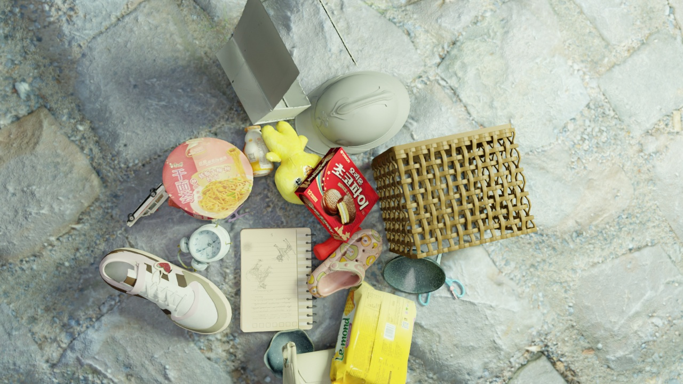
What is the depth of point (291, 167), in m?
1.007
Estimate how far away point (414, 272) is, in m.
1.060
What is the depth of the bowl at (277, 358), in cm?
105.2
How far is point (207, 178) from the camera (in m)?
0.983
